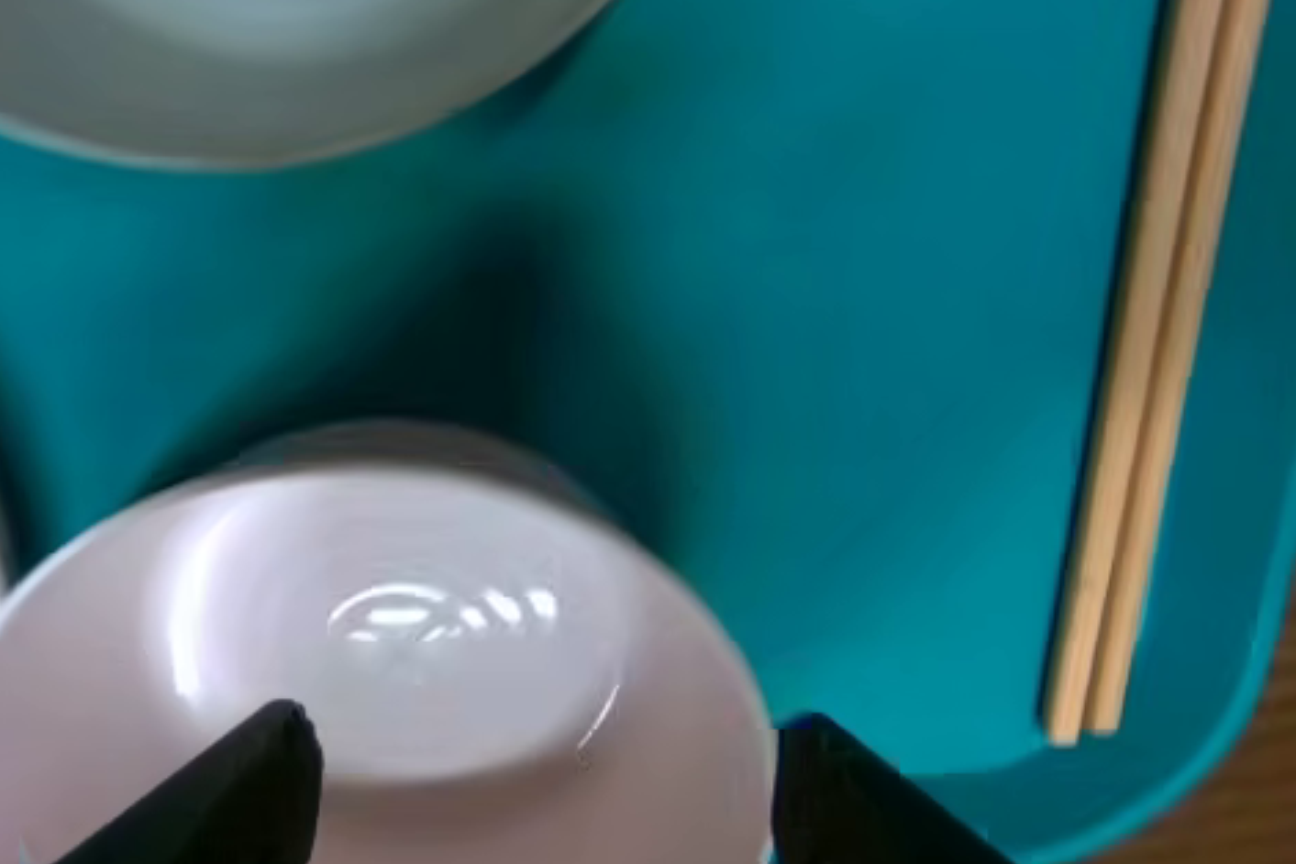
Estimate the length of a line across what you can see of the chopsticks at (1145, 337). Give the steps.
True span: about 1.5 cm
Endpoints: (1111, 331), (1195, 346)
Span in pixels = sqrt((1195 - 1111)^2 + (346 - 331)^2) = 85 px
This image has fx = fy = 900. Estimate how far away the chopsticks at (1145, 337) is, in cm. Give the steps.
Depth = focal length * true span / span in pixels = 900 * 1.5 / 85 = 15.9 cm
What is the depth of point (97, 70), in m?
0.127
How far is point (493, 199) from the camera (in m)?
0.146
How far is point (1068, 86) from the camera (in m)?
0.143
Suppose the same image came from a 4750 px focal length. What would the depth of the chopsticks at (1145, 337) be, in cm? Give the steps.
Depth = focal length * true span / span in pixels = 4750 * 1.5 / 85 = 83.8 cm
